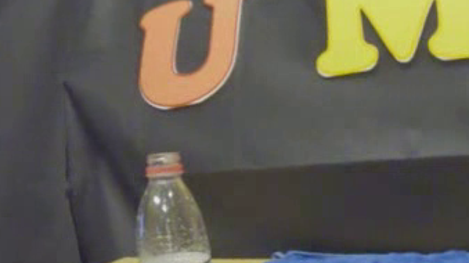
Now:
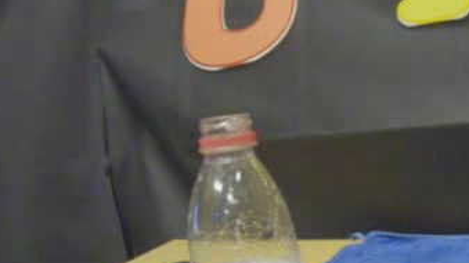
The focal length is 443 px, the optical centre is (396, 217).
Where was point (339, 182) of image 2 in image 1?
[264, 208]
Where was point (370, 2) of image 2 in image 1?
[296, 53]
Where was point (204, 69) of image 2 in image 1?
[156, 108]
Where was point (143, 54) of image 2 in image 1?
[103, 90]
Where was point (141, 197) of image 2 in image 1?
[97, 218]
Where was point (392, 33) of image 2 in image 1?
[311, 82]
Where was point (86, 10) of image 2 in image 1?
[56, 44]
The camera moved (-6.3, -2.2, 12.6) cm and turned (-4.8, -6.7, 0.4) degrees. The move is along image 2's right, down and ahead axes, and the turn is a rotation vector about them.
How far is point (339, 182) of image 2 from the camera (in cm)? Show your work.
Same point in image 1: (264, 208)
Lens distortion: too large to triangulate
Estimated depth: about 70.8 cm
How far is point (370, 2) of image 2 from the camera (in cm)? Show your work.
Same point in image 1: (296, 53)
Lens distortion: too large to triangulate
Estimated depth: about 63.4 cm
